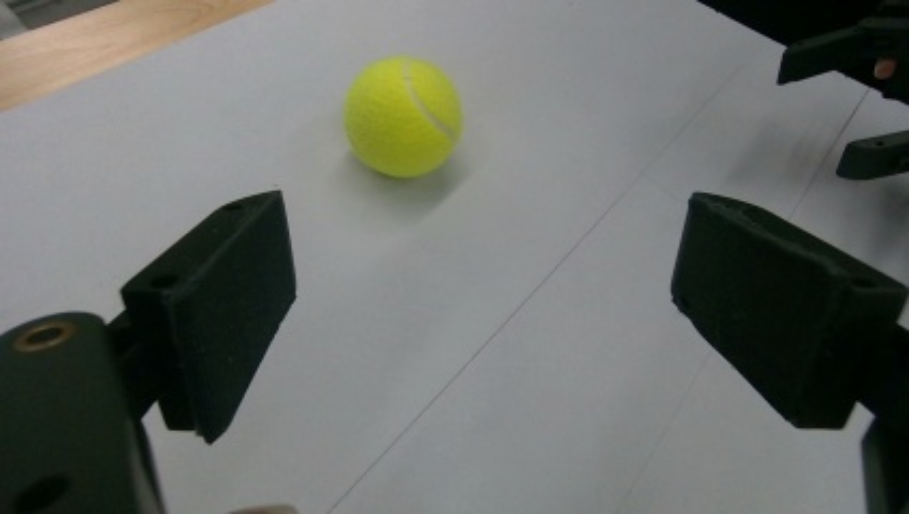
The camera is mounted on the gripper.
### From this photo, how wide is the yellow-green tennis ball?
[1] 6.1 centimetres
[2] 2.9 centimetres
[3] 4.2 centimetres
1

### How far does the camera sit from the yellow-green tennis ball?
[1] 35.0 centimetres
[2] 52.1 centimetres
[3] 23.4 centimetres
3

